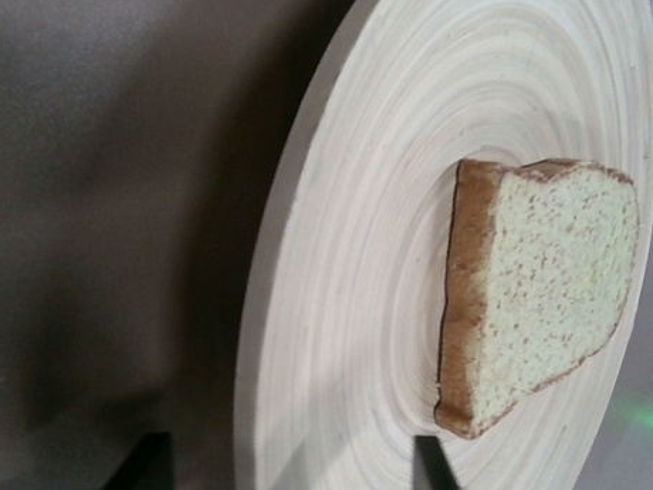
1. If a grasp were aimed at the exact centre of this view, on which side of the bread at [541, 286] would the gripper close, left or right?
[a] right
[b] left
[b] left
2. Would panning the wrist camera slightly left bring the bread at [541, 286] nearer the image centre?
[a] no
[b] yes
[a] no
